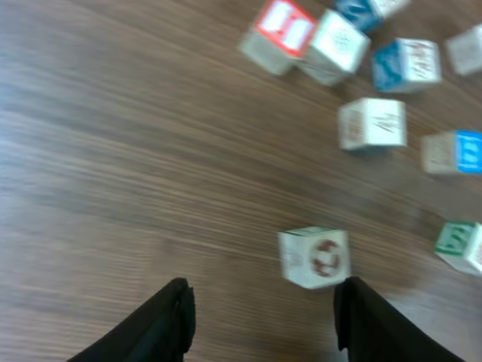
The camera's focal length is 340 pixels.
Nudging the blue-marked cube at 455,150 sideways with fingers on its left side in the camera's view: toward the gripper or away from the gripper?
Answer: away from the gripper
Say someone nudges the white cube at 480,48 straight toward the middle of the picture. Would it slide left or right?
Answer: left
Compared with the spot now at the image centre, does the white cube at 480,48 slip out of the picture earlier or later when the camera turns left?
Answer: earlier
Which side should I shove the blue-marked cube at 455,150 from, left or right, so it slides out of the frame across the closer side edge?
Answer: left
